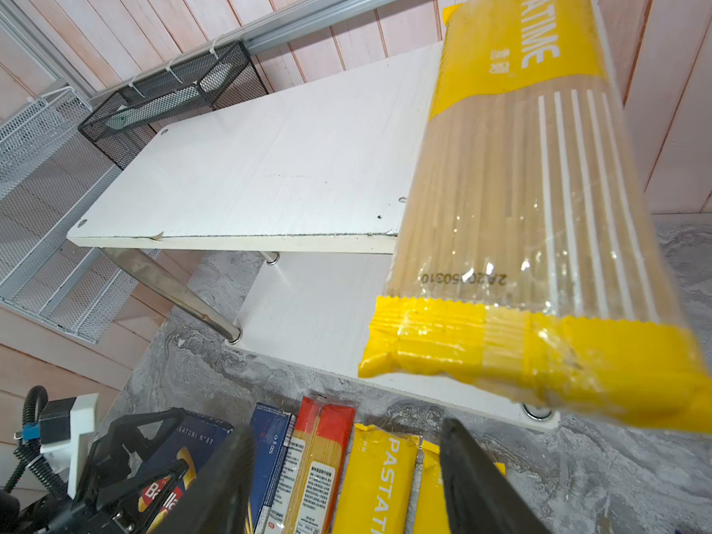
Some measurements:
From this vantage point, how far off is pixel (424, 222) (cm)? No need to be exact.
About 13 cm from the camera.

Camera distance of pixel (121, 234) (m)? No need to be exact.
It's 0.29 m away.

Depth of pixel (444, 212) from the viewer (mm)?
It's 125 mm away.

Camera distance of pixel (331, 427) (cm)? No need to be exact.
45 cm.

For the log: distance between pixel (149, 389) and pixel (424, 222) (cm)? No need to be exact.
The distance is about 74 cm.

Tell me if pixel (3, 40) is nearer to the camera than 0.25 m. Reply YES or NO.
NO

